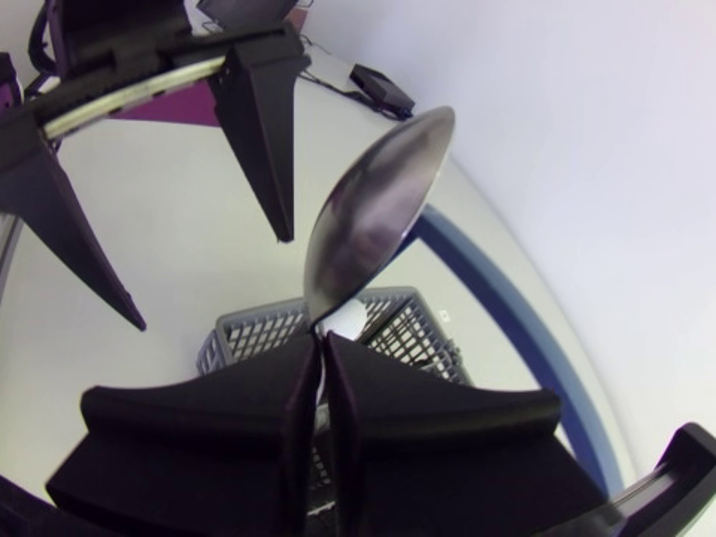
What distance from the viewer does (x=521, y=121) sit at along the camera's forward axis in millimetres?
702

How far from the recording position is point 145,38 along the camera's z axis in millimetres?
92

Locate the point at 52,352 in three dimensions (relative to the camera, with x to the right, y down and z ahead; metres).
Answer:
(-0.242, 0.073, 0.184)

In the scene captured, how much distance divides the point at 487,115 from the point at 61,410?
980 mm

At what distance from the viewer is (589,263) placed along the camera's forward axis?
58.9cm

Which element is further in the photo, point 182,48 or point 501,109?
point 501,109

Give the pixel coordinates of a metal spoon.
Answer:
(376, 209)

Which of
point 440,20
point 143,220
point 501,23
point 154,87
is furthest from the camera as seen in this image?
point 440,20

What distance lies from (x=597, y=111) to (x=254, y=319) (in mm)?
764

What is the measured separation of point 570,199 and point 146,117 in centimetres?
82.4

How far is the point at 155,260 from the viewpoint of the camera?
29.1 cm

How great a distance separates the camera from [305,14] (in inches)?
65.15

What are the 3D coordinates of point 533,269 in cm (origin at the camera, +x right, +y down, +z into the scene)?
(39.0, 0.6, 68.2)

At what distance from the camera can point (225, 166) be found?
1.414 ft

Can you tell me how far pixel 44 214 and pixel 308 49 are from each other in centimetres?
131.1

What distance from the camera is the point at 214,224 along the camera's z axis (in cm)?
35.6

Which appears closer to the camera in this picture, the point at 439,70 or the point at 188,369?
the point at 188,369

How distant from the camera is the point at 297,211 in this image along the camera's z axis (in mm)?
439
